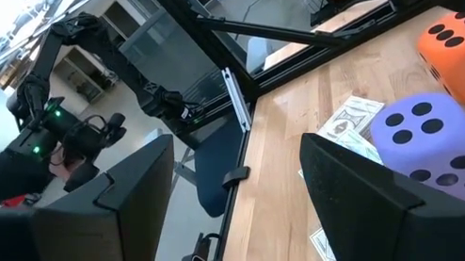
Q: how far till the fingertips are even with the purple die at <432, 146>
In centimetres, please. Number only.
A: 13
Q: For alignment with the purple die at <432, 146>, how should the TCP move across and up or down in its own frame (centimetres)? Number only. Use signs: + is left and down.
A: -18, 8
